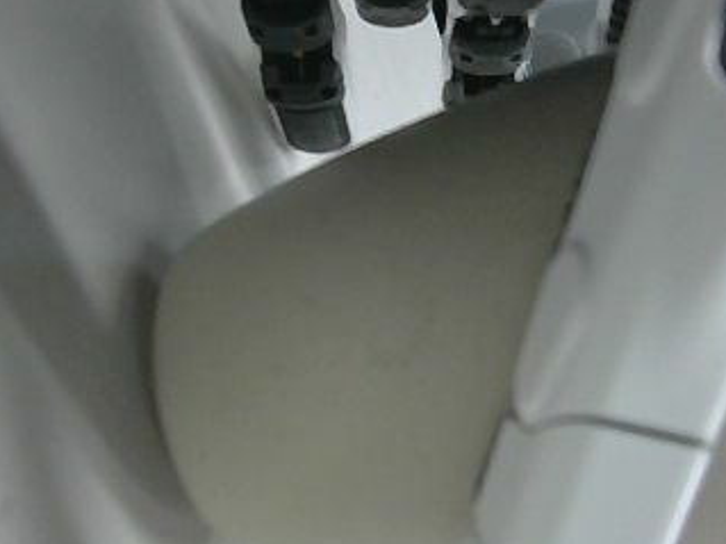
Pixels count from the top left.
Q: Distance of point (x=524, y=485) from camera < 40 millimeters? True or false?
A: false
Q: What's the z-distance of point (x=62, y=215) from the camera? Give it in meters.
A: 0.149 meters
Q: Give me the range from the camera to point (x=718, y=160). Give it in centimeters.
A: 7.6 centimeters
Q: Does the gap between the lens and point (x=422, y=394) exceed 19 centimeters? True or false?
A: false
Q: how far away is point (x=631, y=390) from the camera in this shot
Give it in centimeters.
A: 8.3 centimeters
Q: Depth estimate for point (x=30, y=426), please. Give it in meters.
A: 0.132 meters
